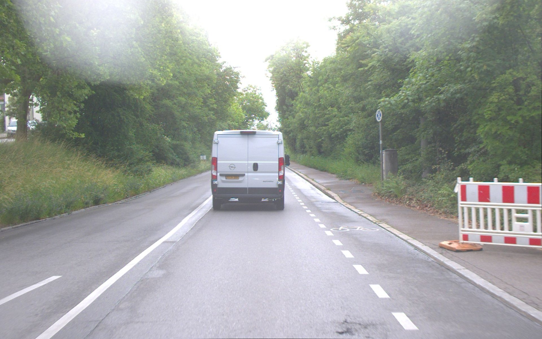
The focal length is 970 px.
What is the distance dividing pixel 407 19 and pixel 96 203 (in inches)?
433

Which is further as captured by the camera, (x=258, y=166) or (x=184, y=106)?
(x=184, y=106)

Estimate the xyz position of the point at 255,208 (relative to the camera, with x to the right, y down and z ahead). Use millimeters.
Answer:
(-363, 1158, 26414)

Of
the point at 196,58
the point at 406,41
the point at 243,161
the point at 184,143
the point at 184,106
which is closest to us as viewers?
the point at 243,161

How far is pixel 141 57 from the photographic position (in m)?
41.4

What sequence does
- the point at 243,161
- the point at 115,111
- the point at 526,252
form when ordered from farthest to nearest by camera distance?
the point at 115,111 → the point at 243,161 → the point at 526,252

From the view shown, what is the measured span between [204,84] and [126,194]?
3504 cm

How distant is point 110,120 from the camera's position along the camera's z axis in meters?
50.5

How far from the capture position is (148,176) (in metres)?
44.0

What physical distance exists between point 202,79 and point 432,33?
1660 inches

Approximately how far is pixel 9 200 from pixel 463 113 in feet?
43.6

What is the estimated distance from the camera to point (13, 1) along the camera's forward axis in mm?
20992

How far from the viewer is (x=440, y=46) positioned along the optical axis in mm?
25427

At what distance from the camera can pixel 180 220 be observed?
22.0m

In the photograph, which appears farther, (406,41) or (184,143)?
(184,143)

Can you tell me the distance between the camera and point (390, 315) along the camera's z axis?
9.20 metres

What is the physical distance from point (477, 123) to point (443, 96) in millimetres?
3464

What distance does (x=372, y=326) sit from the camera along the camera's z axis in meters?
8.56

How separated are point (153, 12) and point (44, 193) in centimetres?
1452

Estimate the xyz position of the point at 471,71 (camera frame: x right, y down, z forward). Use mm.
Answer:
(5262, -2455, 25235)

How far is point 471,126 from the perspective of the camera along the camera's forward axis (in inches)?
1111

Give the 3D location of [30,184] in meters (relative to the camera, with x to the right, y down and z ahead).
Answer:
(-6.15, 0.47, 24.89)
